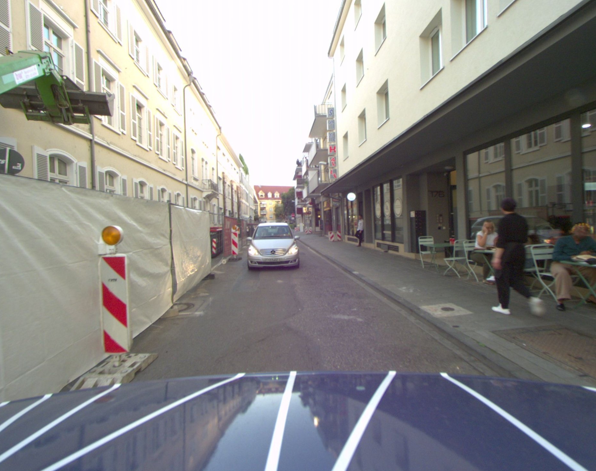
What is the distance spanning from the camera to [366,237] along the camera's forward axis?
52.8 ft

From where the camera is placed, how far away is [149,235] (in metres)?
4.31

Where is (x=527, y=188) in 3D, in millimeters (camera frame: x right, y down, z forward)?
(5928, -1211, 7635)

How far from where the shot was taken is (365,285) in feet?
24.6

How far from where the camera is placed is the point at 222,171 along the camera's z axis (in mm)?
38581

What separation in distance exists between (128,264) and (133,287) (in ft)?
1.65

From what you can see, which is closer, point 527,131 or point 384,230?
point 527,131

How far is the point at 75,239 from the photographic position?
276 cm

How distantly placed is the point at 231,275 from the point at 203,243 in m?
2.42

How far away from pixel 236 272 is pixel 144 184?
8.49 m

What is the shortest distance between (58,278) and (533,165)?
10.7m

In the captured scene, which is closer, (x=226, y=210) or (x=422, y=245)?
(x=422, y=245)

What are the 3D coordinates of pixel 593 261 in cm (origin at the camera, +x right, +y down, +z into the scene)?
(438, 38, 443)

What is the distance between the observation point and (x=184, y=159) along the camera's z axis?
70.3 feet

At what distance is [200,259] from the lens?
7.02 meters

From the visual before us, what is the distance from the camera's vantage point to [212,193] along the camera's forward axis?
27.1 m

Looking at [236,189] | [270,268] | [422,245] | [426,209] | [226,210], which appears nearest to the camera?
[422,245]

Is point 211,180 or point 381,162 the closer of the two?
point 381,162

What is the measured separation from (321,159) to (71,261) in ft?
80.6

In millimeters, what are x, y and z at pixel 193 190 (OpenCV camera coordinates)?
(-8598, -3664, 23637)

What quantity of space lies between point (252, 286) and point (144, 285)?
3.93m

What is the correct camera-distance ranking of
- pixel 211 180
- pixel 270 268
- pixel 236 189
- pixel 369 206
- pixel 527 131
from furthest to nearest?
pixel 236 189 > pixel 211 180 > pixel 369 206 > pixel 270 268 > pixel 527 131

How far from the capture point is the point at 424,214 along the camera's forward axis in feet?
34.7
